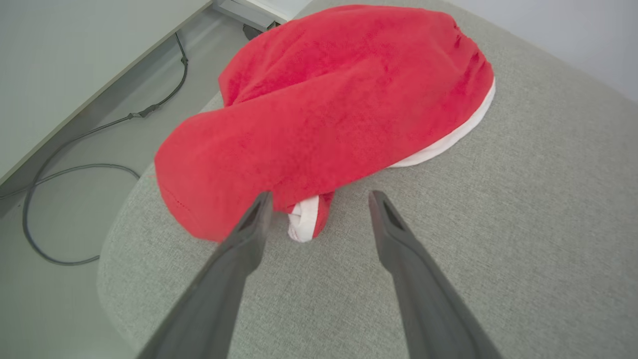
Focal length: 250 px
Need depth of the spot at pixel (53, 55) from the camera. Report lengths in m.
0.407 metres.

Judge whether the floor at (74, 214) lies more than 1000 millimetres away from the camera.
No.

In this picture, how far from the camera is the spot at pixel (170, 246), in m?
0.179 metres.

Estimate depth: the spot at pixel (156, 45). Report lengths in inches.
22.4 inches.

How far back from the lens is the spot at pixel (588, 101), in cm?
22.6 centimetres.

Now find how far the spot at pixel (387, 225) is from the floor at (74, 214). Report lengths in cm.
67.2 centimetres.

